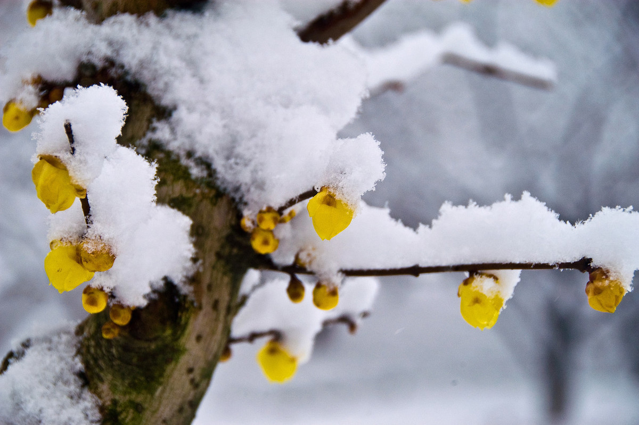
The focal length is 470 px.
Which has the larger distance to the camera, the spot at pixel <76, 156> or the spot at pixel <67, 67>?
the spot at pixel <67, 67>

Give the 3D distance separating the spot at pixel <183, 32> and the spot at pixel <76, 156>.
~6.8 cm

the thin twig located at <443, 268> further than 6 cm from cam
Yes or no?
yes

camera to the spot at pixel <183, 32> distance pls
~14.1 cm

What is the distance between the camera and the spot at pixel <227, 76>?
~13.8 cm

Compute the norm of the vector from the thin twig located at <443, 268> to the spot at pixel <227, 76>.
~8.2 cm

